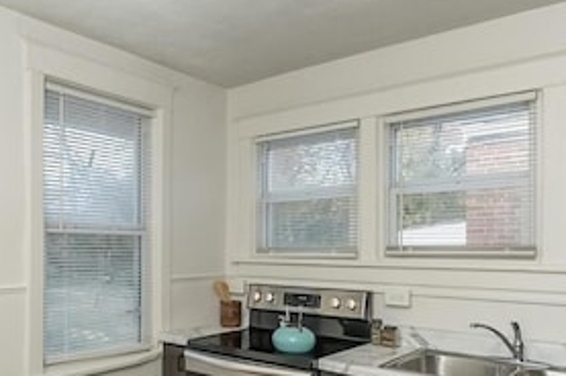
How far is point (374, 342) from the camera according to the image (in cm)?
283

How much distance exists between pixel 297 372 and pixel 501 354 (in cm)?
96

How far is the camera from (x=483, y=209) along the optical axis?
2789 mm

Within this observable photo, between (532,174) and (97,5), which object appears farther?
(532,174)

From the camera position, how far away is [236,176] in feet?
11.5

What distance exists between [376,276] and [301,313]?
0.46m

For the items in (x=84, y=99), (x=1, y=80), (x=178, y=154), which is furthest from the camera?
(x=178, y=154)

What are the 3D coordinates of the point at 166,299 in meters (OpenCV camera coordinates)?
(-0.70, 0.66, 2.92)

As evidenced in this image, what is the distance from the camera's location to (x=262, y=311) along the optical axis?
10.5ft

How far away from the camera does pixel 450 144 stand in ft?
9.54

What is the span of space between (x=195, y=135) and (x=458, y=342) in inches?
73.2

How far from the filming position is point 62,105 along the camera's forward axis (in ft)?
8.02

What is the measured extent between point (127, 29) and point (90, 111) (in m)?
0.45

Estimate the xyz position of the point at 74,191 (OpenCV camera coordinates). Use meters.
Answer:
(-1.07, 0.02, 2.48)

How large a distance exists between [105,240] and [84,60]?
3.03 feet

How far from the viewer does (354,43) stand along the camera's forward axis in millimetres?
2956

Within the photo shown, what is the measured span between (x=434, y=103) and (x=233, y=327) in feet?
5.56

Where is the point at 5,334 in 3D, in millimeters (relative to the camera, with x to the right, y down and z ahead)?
(-1228, 644, 2040)

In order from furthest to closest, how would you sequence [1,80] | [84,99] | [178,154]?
[178,154] > [84,99] > [1,80]

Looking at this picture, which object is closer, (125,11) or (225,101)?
(125,11)

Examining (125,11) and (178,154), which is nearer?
(125,11)

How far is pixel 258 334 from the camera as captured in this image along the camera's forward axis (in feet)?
10.1

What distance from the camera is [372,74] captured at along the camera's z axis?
3.06 metres
